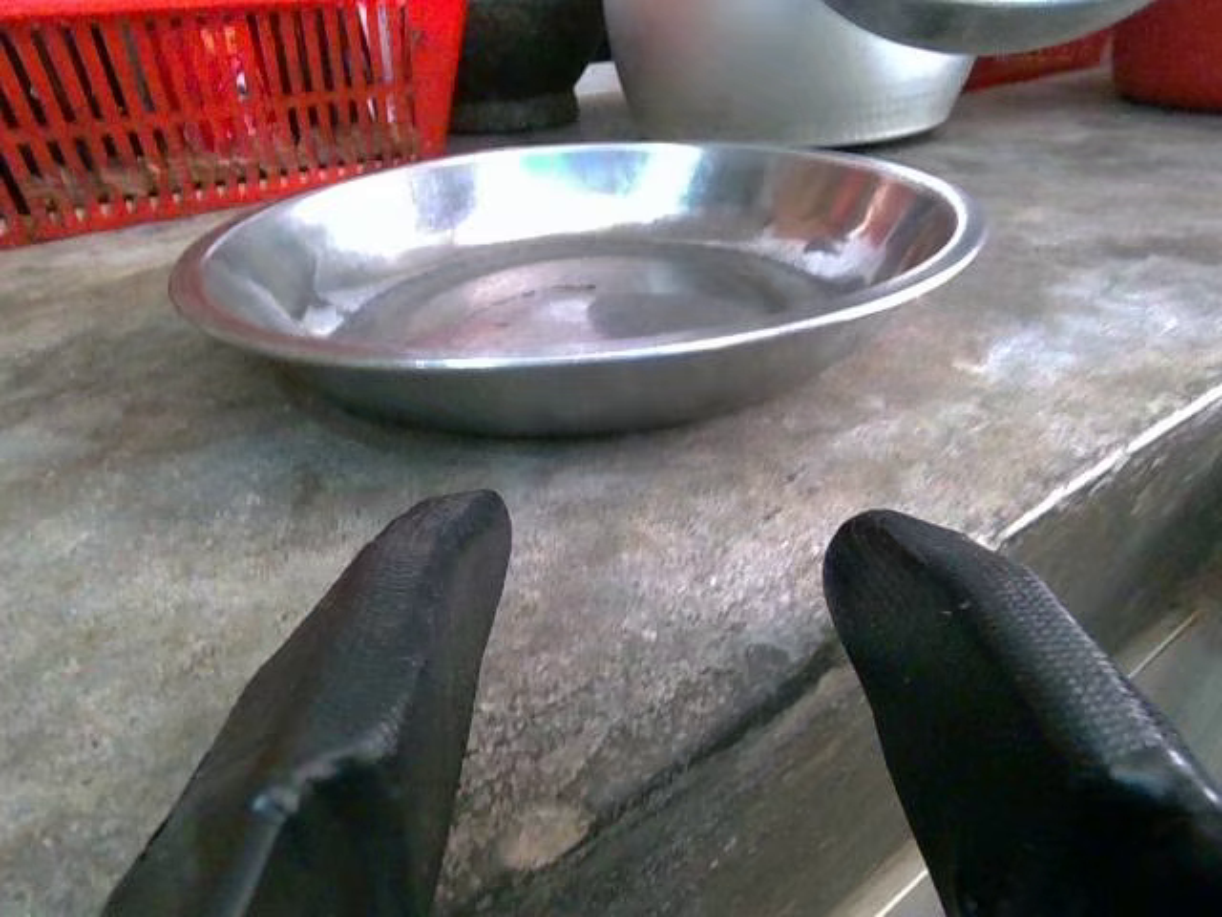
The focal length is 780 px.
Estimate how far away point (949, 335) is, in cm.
18.9
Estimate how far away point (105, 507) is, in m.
0.143
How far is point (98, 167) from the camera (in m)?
0.319
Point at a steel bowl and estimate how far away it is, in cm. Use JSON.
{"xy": [592, 287], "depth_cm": 22.8}
